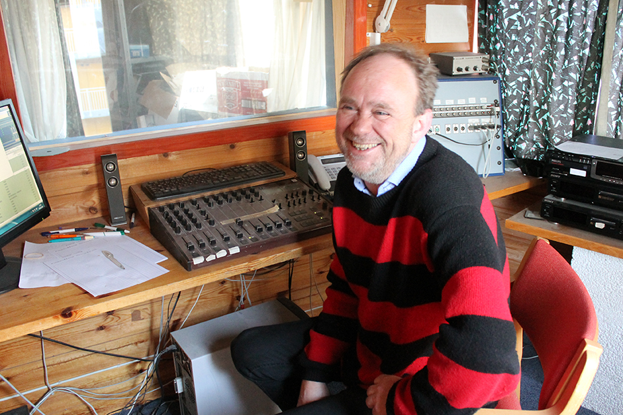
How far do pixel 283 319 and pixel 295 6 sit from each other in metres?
1.25

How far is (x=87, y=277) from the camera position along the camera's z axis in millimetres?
1382

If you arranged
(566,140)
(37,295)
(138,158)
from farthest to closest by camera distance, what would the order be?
(566,140)
(138,158)
(37,295)

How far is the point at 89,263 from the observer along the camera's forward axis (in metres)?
1.46

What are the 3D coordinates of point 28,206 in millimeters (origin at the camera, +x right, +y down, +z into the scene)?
(-813, -2, 1502)

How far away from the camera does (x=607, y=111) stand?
214 cm

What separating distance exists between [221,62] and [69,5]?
0.56m

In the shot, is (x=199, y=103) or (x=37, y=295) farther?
(x=199, y=103)

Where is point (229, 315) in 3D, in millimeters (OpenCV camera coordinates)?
(-300, 394, 1892)

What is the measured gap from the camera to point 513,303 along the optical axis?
4.28 ft

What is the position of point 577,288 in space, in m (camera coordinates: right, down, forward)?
(0.60, 0.18, 1.15)

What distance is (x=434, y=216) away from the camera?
1.10 m

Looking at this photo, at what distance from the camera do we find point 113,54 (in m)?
1.85

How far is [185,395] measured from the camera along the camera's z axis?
6.06ft

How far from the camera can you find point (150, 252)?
5.00ft

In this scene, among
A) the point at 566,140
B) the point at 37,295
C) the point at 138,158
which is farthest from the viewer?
the point at 566,140

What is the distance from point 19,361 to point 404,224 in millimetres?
1481

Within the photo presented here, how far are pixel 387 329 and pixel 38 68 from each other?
1368 mm

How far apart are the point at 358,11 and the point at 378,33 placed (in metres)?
0.17

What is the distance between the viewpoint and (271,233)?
1538 mm

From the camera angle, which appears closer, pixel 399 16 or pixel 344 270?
pixel 344 270

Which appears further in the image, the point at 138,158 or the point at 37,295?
the point at 138,158

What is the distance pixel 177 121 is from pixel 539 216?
1471mm
